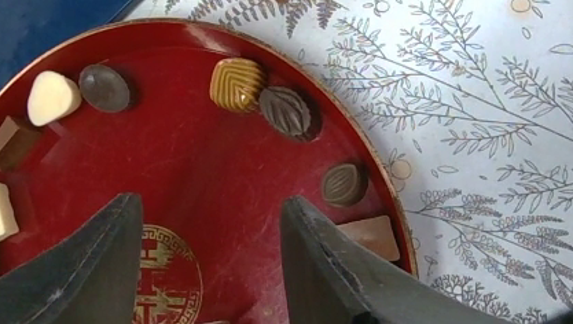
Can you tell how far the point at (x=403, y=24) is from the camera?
about 31.0cm
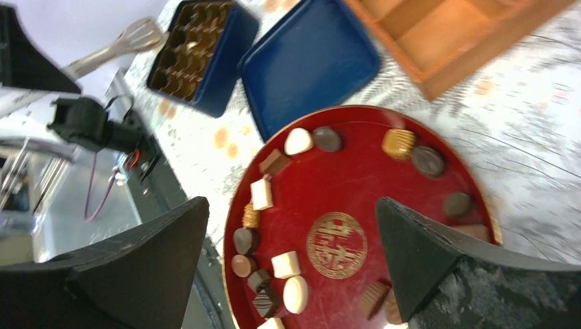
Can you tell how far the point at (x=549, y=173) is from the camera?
about 23.3cm
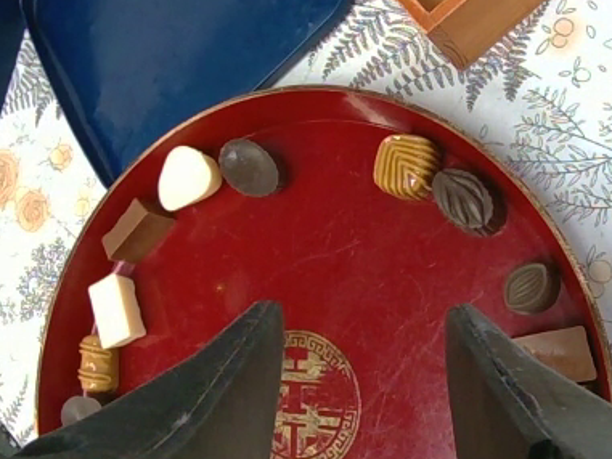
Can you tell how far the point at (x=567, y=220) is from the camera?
about 28.7cm
